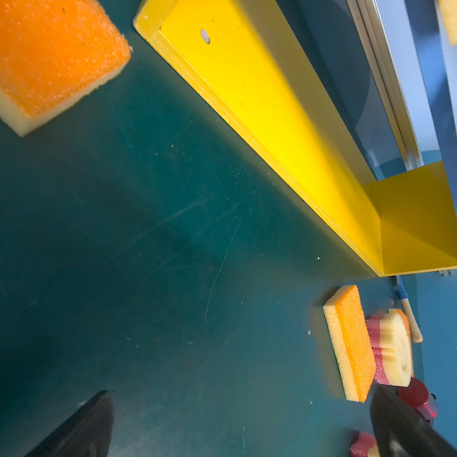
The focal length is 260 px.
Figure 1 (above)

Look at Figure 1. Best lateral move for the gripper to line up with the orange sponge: right.
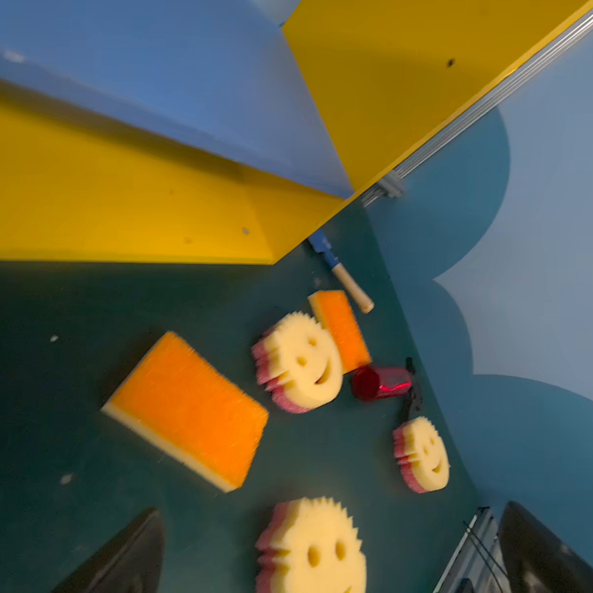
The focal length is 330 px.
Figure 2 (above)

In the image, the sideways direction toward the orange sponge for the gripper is left.
